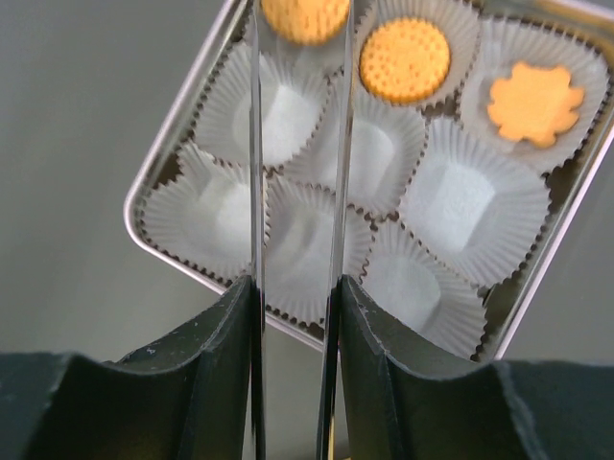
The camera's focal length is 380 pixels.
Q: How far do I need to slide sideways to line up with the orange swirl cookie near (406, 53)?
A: Should be 58 millimetres right.
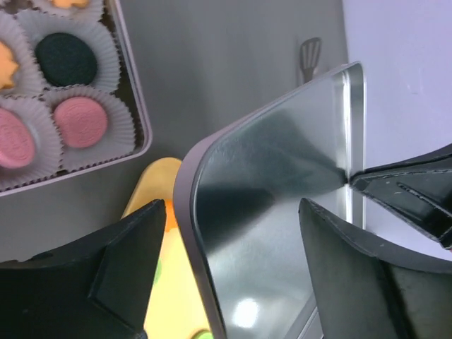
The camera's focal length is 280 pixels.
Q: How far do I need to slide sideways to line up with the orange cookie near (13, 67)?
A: Should be 162 millimetres left.
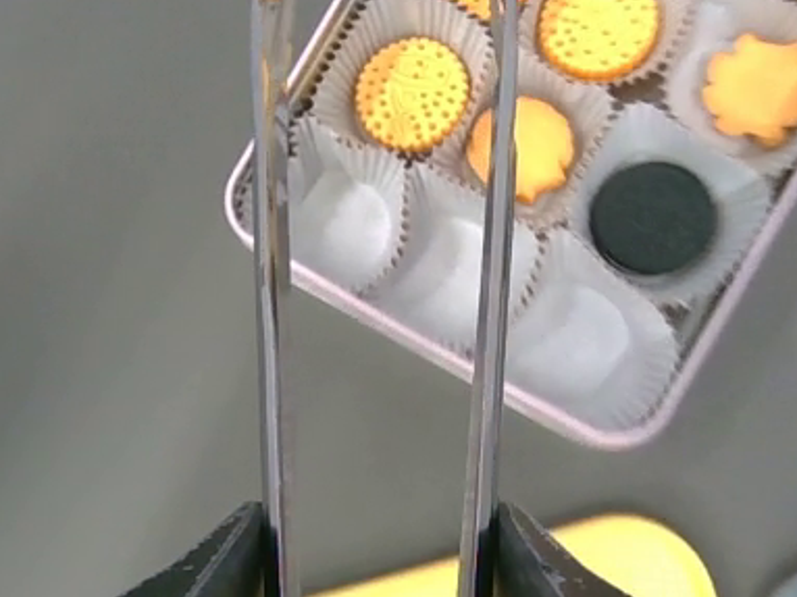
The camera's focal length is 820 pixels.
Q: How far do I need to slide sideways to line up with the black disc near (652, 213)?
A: Should be 103 millimetres right.
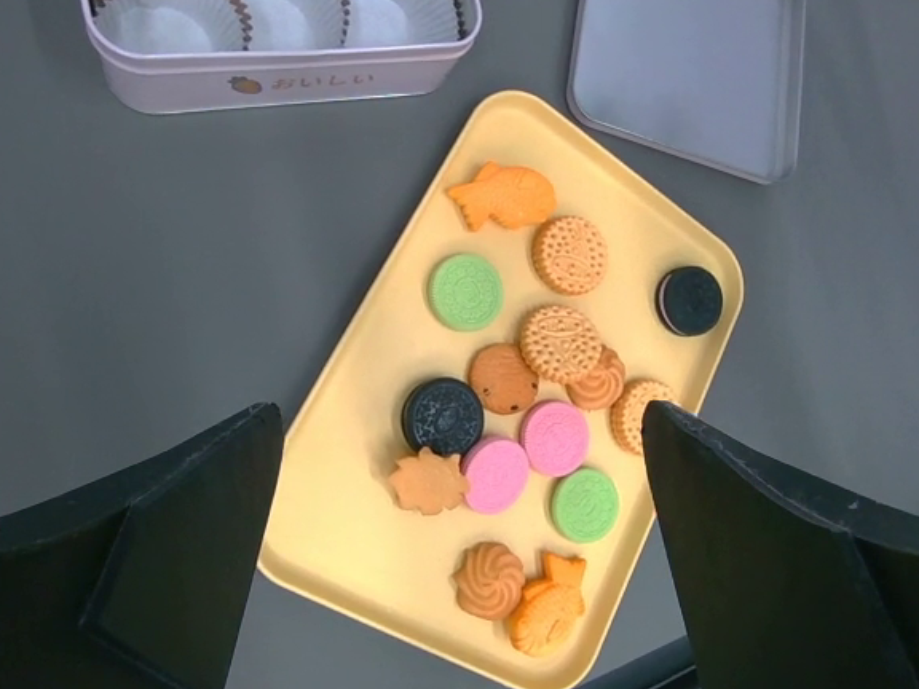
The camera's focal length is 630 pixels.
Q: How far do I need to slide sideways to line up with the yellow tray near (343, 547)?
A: Should be 61 millimetres left.
